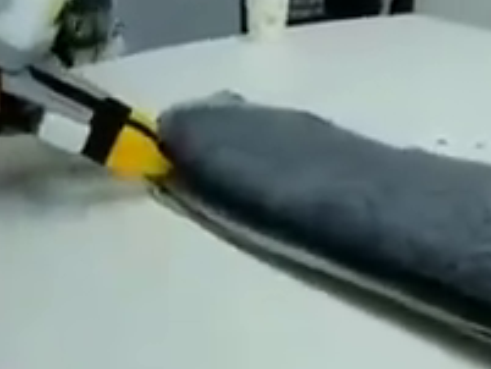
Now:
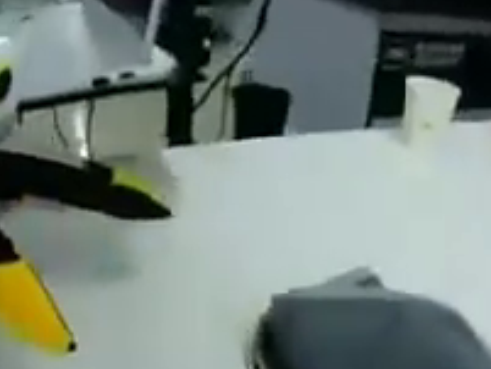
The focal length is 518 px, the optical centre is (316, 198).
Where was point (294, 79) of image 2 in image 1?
hidden
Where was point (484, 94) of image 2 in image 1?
hidden
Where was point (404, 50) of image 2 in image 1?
hidden
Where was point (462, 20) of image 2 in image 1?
out of view
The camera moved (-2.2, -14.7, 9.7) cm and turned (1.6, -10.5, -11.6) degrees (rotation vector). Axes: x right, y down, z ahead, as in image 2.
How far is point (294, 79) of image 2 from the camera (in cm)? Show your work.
In image 1: hidden, so can't triangulate
Depth ~ 261.4 cm
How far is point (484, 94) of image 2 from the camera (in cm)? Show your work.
In image 1: hidden, so can't triangulate
Depth ~ 249.2 cm
